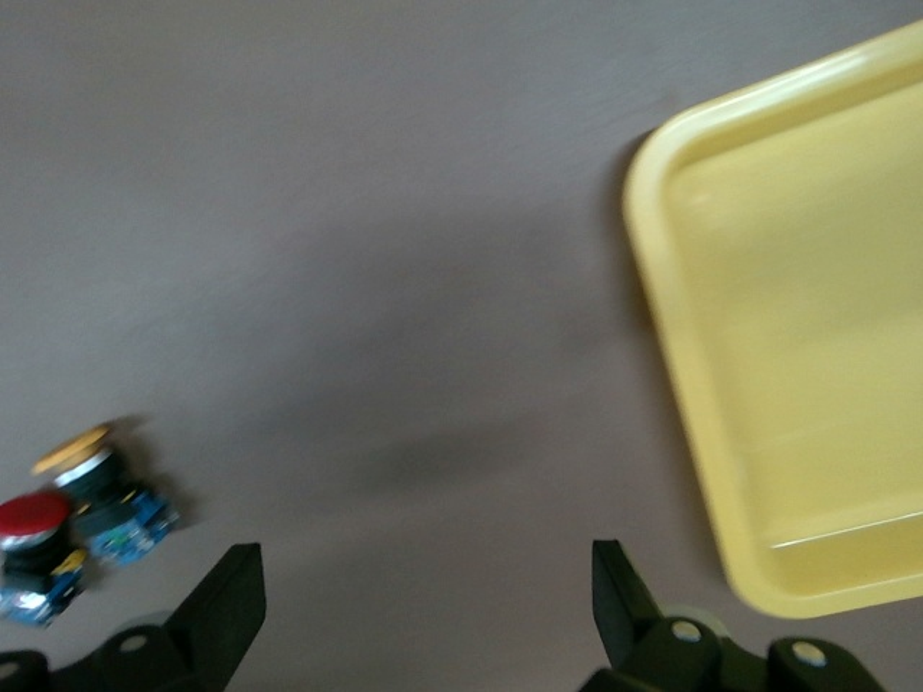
**I need to point straight at the yellow tray @ (773, 201). How much left/right, how much up/down?
A. left: 15.8 cm, down: 11.7 cm
B. right: 15.8 cm, up: 11.7 cm
C. left: 15.8 cm, up: 11.7 cm
D. right: 15.8 cm, down: 11.7 cm**
B. right: 15.8 cm, up: 11.7 cm

**Relative to the TCP, is the red-capped black button @ (36, 512) off to the right?
A. No
B. Yes**
A. No

**What's the distance to the yellow tray @ (773, 201) from the camera position?
A. 26.2 cm
B. 40.3 cm**
A. 26.2 cm

